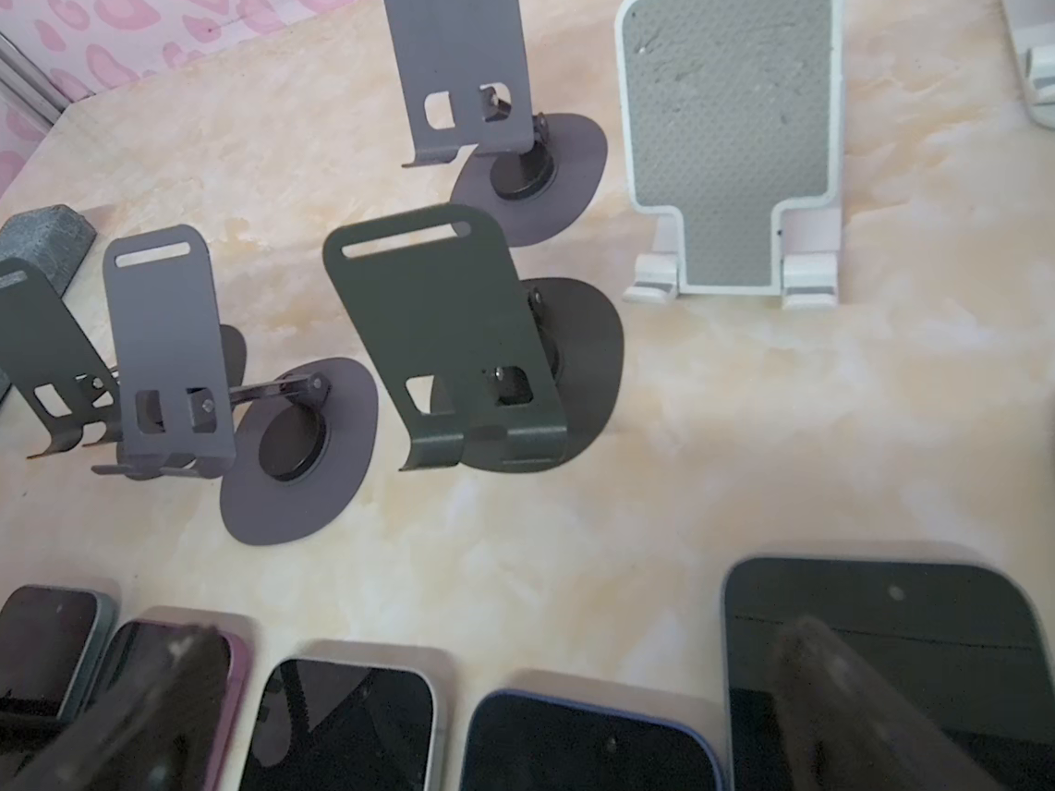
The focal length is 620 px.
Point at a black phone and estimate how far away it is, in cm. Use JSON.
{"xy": [593, 781], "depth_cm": 16.4}
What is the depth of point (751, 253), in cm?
20.8
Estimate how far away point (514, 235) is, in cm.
29.7
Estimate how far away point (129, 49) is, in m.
0.66
